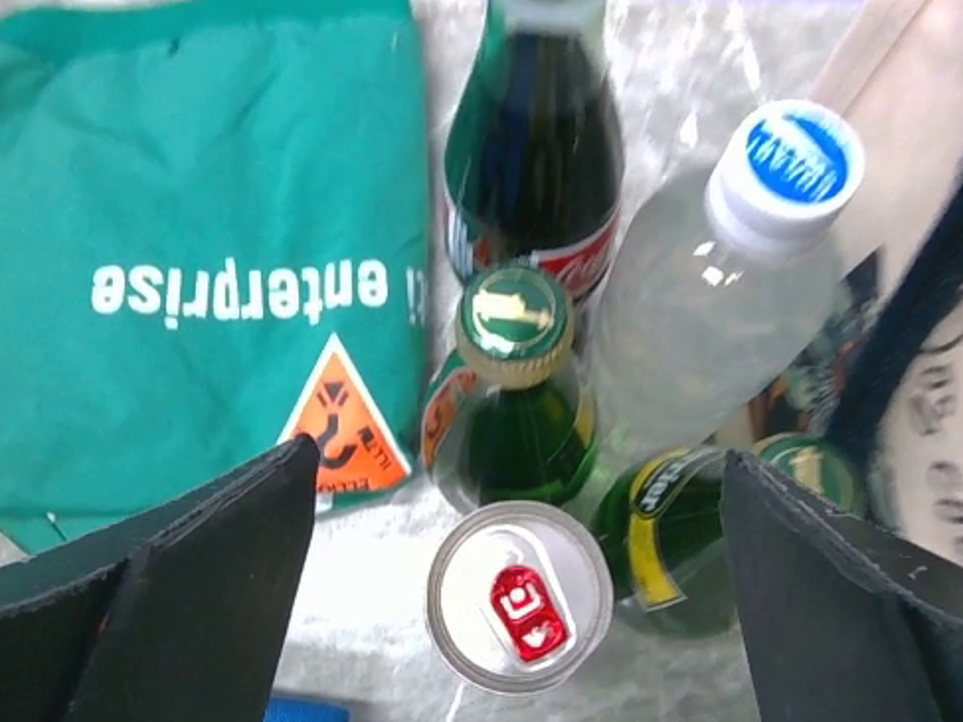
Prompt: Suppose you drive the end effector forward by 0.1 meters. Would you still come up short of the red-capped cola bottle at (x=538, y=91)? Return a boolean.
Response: False

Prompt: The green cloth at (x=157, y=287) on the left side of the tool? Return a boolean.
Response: True

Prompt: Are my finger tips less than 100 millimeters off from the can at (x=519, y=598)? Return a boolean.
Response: True

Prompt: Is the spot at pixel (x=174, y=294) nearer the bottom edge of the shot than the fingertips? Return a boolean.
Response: False

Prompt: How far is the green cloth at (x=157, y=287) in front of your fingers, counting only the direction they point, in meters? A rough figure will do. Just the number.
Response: 0.15

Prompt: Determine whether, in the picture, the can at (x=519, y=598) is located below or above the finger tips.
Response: Below

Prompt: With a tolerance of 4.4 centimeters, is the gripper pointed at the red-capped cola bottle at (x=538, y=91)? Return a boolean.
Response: True

